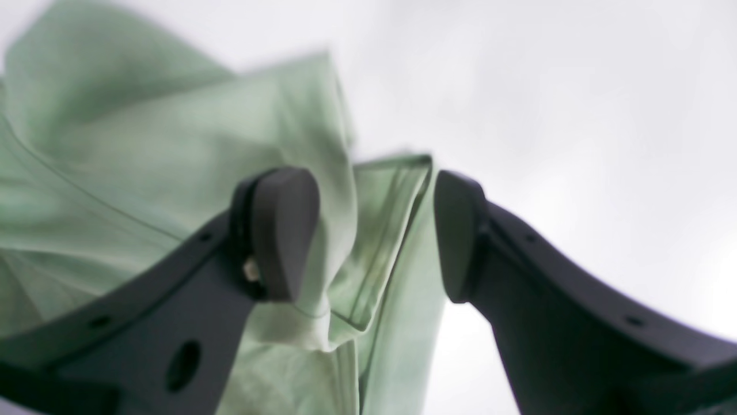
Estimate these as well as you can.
Guess how far pixel <516, 202> is from the lens. Tell me briefly. -> In this image, the depth of pixel <516, 202> is roughly 18cm.
Find the distance between pixel <553, 359> and pixel <710, 199>. Tell me briefly. -> Pixel <553, 359> and pixel <710, 199> are 23cm apart.
Which is further into the scene, pixel <489, 347> or pixel <553, 359>? Answer in a sentence. -> Of pixel <489, 347> and pixel <553, 359>, the more remote from the camera is pixel <489, 347>.
Estimate the distance between the camera and pixel <20, 237>. Tell me briefly. -> The distance from the camera to pixel <20, 237> is 12cm.
which one closer to camera, pixel <710, 199> or pixel <435, 42>? Answer in a sentence. -> Weighing pixel <710, 199> against pixel <435, 42> for camera distance, the nearer is pixel <435, 42>.
What is the depth value of pixel <573, 116>? Tell me briefly. -> Judging by eye, pixel <573, 116> is 18cm from the camera.
